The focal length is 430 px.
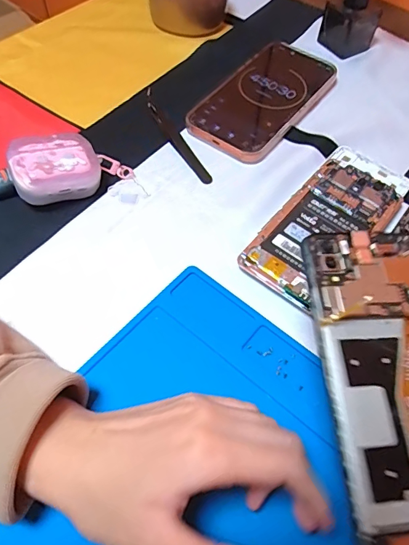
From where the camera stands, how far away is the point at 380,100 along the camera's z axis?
44.0 cm

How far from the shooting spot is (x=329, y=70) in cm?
43.3

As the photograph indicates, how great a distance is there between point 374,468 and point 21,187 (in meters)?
0.287

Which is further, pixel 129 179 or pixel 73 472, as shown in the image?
pixel 129 179

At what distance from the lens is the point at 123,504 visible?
18.3 centimetres

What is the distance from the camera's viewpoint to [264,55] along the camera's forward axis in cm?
44.8

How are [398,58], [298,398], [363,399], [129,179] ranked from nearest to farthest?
[363,399] < [298,398] < [129,179] < [398,58]

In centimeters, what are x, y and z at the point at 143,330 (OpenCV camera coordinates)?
(-4.1, 3.9, 29.0)

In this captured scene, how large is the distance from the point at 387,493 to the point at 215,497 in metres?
0.099

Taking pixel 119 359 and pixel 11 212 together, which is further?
pixel 11 212

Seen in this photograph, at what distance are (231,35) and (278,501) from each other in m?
0.477

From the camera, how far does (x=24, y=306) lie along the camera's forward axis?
1.014 ft

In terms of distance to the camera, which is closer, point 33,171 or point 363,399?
point 363,399

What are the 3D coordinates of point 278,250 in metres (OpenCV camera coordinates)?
(0.055, -0.016, 0.320)

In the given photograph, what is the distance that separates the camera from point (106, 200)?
35.0cm

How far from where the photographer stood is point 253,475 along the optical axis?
7.32 inches

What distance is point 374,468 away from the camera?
17.5 centimetres

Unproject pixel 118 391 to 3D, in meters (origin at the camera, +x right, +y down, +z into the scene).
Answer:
(-0.054, 0.075, 0.271)

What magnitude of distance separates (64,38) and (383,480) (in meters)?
0.500

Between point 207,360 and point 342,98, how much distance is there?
31.6cm

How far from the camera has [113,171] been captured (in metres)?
0.363

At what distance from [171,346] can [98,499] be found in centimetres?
11.3

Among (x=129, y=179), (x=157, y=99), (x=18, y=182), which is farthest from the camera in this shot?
(x=157, y=99)
